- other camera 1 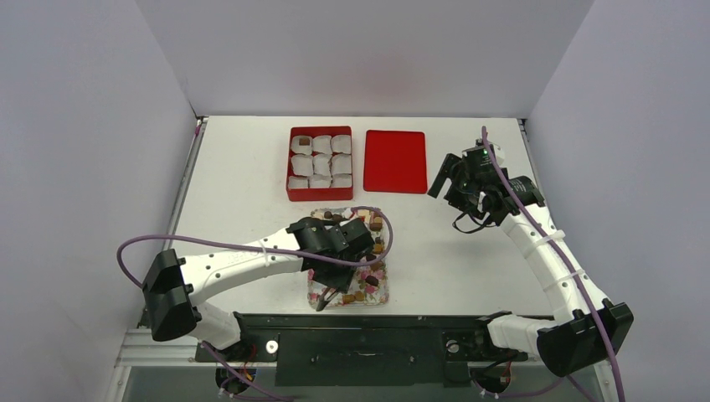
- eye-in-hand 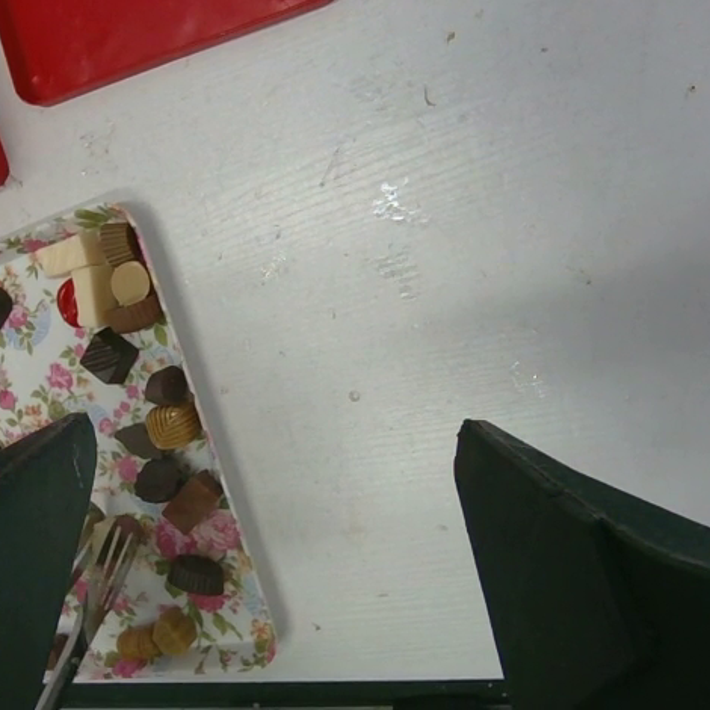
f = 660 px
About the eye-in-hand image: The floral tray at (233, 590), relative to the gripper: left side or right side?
left
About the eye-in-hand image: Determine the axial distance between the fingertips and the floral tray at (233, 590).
6.5 centimetres
